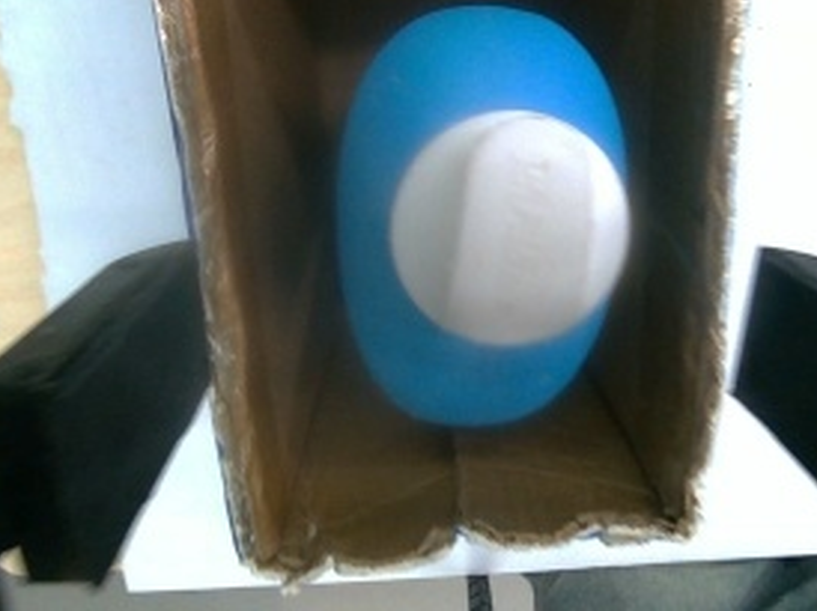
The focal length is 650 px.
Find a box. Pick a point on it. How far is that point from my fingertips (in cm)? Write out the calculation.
Where the fingertips would meet: at (464, 296), depth ≈ 11.4 cm
Box: at (317, 487), depth ≈ 15.3 cm
Forward = object depth − fingertip depth = 15.3 − 11.4 = 3.9 cm
Right of the fingertips ≈ -3.1 cm
Down from the fingertips ≈ 4.8 cm
Straight-line distance = √(forward² + right² + down²) = √(3.9² + (-3.1)² + 4.8²) = 6.9 cm
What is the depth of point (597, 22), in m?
0.174
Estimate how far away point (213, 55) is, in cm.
12.2
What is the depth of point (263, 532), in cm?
13.3
